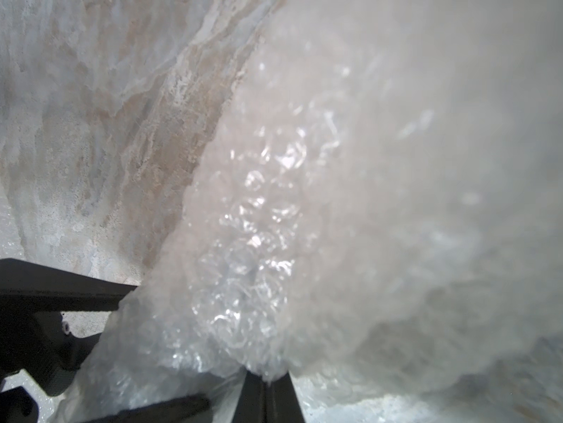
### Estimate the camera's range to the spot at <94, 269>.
Its depth is about 18.0 cm.

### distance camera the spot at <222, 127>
11.9 cm or so.

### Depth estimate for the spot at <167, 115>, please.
I'd say 13.8 cm.

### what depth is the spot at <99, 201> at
About 17.2 cm.

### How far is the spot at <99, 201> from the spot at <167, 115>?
Straight line: 9.1 cm.

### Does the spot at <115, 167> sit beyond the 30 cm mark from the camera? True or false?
false

